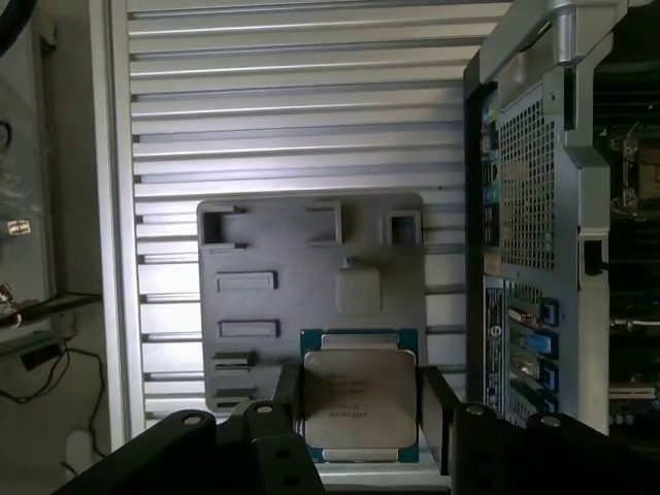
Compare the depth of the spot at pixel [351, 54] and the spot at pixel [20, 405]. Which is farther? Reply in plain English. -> Measured from the camera, the farther of the spot at pixel [351, 54] and the spot at pixel [20, 405] is the spot at pixel [20, 405].
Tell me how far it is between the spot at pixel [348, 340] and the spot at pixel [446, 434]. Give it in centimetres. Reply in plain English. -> Measured in 3D, the distance from the spot at pixel [348, 340] to the spot at pixel [446, 434] is 5.1 centimeters.
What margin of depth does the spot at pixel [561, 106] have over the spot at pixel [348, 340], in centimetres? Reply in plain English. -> Measured from the camera, the spot at pixel [561, 106] sits behind the spot at pixel [348, 340] by 7.8 centimeters.
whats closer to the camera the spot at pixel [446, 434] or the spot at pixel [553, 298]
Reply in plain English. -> Of the two, the spot at pixel [446, 434] and the spot at pixel [553, 298], the one nearest the camera is the spot at pixel [446, 434].
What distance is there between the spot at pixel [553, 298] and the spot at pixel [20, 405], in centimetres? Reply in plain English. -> The 3D distance between the spot at pixel [553, 298] and the spot at pixel [20, 405] comes to 159.2 centimeters.
